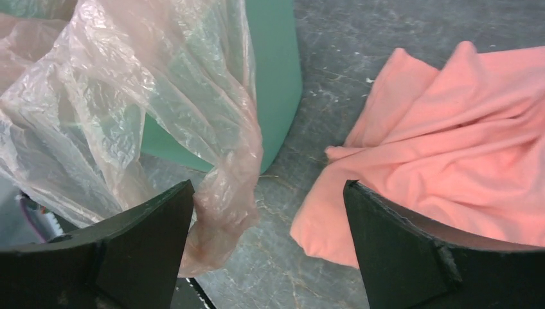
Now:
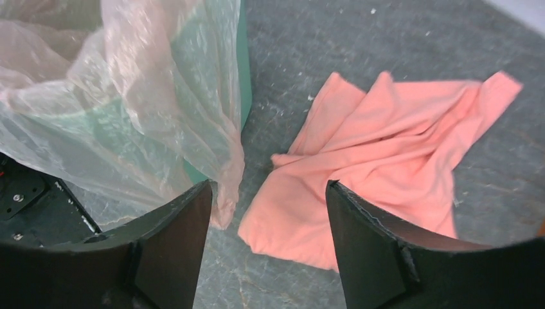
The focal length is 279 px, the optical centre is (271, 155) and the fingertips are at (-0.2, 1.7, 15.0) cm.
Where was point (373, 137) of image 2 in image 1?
[449, 123]
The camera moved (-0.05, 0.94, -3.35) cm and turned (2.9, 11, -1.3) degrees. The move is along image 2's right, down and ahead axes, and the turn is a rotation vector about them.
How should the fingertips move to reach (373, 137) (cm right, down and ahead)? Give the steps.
Same point in image 1: (449, 123)
Lens distortion: small
Without the rotation = (449, 123) rotated by (-2.9, -11, 1.3) degrees = (381, 143)
Shift in x = 381 - 373 = 8 px, too small to triangulate
Depth ~ 37.3 cm
Right of the camera = (x - centre x) * depth / focal length = (373 - 271) * 37.3 / 279 = 13.6 cm
Down from the camera = (y - centre y) * depth / focal length = (137 - 155) * 37.3 / 279 = -2.4 cm
Offset = (right, down, depth) - fingertips = (13.6, -2.4, 37.3) - (-0.2, 1.7, 15.0) = (13.8, -4.1, 22.3) cm
Between the fingers? no
